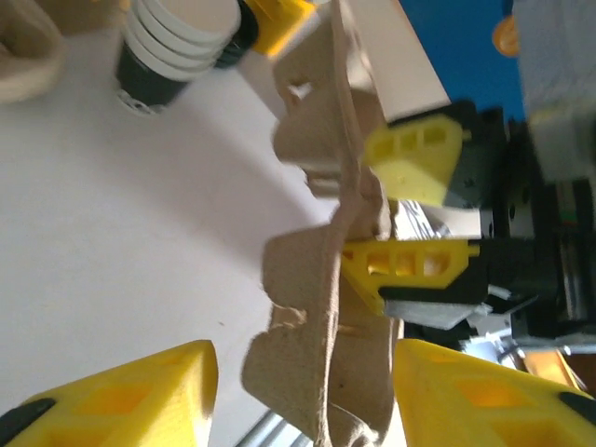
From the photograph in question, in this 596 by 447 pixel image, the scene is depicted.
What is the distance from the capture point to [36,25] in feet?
1.033

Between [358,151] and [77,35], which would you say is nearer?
[358,151]

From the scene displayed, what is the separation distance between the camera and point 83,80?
0.392m

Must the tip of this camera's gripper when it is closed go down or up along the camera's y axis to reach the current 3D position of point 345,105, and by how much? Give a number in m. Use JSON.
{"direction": "up", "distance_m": 0.078}

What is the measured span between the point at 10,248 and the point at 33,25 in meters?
0.194

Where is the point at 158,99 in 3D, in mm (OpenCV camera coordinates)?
(-150, -133, 390)

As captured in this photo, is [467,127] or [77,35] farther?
[77,35]

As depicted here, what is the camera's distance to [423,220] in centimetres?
73.5

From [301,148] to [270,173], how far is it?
1.216ft

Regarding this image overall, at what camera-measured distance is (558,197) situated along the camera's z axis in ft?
0.422

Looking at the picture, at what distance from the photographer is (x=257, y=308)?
17.47 inches

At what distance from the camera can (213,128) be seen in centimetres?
48.2

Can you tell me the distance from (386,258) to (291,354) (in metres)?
0.059

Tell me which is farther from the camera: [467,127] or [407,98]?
[407,98]

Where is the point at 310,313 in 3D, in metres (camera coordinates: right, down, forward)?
(0.004, 0.028, 0.112)

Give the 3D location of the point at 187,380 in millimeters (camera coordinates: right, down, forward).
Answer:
(-22, 32, 73)

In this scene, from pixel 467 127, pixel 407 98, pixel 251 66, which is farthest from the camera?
pixel 407 98

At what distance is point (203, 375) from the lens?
0.274ft

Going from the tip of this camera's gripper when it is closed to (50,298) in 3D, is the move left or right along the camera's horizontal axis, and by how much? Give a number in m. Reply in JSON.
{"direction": "left", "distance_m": 0.219}

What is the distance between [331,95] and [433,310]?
9.2 cm

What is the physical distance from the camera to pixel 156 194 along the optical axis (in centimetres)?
40.7

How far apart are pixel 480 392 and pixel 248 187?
438mm

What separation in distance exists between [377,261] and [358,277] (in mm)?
11

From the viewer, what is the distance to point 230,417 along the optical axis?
385 millimetres

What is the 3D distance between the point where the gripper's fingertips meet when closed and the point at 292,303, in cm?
2.8

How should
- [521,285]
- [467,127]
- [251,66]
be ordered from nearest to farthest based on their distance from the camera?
[521,285] → [467,127] → [251,66]

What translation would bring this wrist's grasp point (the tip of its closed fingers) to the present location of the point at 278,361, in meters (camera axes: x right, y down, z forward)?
(-0.008, 0.011, 0.026)
